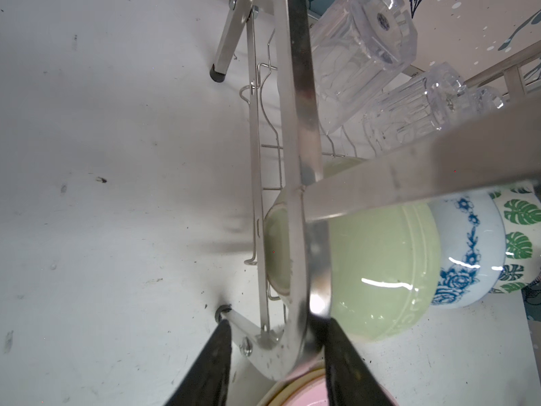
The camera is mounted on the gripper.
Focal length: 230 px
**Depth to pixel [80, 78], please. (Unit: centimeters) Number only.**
19.0

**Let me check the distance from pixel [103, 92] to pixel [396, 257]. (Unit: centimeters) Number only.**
24.7

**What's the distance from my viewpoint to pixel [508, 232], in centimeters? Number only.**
19.5

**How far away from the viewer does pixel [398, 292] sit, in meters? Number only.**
0.109

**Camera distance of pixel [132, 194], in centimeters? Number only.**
19.4

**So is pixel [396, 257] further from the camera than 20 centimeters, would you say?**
nope

